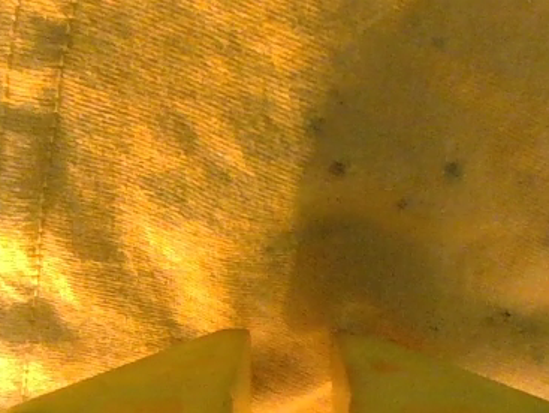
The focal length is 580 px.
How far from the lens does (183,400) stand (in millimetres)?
71

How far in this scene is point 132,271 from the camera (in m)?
0.092

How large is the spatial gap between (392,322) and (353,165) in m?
0.027

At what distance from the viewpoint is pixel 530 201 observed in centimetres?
8.3

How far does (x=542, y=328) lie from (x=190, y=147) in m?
0.061

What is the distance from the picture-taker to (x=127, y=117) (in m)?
0.081

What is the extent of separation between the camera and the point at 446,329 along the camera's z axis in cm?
9.3

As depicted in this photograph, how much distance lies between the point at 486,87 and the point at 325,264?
3.5 centimetres

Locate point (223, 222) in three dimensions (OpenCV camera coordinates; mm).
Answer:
(-7, 2, 86)

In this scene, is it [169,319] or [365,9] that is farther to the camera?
[169,319]

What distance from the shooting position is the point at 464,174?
0.082m

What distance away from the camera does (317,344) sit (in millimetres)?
95

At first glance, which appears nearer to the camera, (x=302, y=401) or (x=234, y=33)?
(x=234, y=33)

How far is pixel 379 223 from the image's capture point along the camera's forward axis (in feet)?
0.284

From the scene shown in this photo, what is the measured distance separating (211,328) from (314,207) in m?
0.027

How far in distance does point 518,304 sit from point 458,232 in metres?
0.016

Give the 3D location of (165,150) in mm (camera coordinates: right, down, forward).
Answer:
(-16, -8, 83)

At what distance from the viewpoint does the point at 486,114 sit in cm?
7.9

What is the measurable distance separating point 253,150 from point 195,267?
0.068 ft

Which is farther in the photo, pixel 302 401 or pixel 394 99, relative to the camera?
pixel 302 401

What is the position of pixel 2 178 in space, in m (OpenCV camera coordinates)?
(-0.041, -0.004, 0.087)
